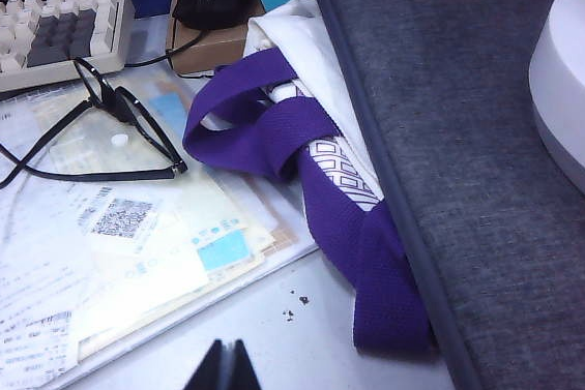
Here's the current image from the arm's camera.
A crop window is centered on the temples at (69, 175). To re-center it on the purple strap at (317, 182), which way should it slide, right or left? right
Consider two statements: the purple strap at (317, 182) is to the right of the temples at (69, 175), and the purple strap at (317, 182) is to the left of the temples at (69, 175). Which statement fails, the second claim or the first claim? the second claim
